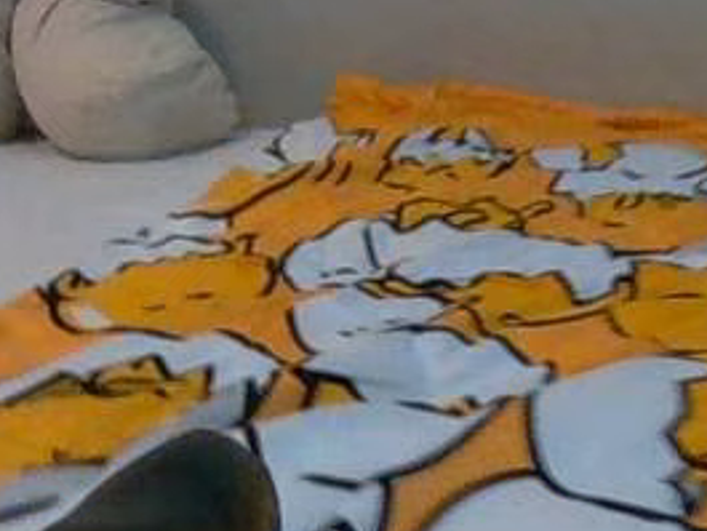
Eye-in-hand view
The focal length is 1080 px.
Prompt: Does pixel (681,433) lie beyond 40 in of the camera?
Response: no

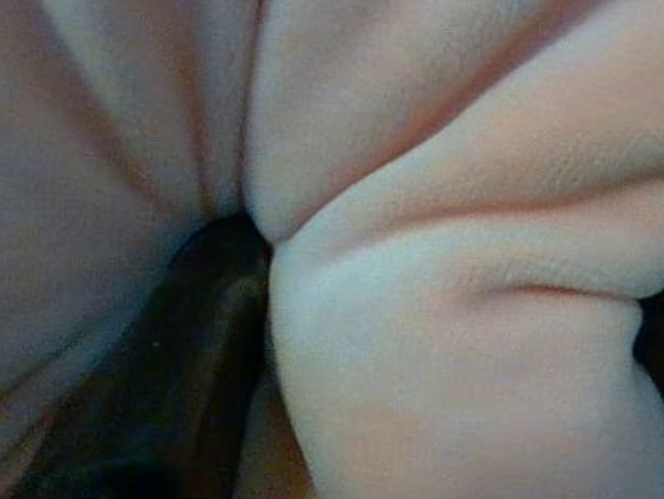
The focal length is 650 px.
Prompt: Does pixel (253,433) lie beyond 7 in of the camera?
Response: no

